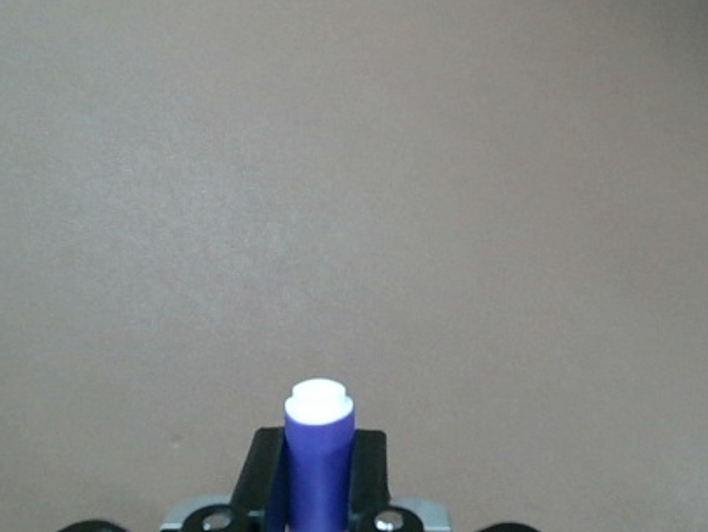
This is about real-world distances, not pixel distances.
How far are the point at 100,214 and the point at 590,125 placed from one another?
256 millimetres

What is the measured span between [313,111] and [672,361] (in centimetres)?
22.1

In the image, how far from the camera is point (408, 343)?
0.325 meters

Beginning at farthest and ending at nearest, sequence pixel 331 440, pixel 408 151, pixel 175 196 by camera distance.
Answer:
1. pixel 408 151
2. pixel 175 196
3. pixel 331 440

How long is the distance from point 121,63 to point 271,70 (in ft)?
0.243

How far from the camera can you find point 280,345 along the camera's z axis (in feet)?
1.035

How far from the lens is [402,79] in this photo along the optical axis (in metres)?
0.351

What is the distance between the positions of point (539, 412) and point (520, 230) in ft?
0.293

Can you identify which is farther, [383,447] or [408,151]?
[408,151]

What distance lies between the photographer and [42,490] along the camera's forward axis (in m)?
0.289

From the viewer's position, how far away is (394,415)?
317 mm

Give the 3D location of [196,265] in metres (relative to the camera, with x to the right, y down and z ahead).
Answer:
(-0.073, -0.001, 0.317)

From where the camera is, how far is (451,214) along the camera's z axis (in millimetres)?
340

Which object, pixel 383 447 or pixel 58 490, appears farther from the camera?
pixel 58 490

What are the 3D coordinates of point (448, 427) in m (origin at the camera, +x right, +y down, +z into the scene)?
(0.044, 0.075, 0.320)

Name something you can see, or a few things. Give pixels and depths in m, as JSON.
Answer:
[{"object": "purple pen", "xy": [317, 462], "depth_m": 0.150}]

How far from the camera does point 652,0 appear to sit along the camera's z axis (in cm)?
38.5

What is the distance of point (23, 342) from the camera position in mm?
299
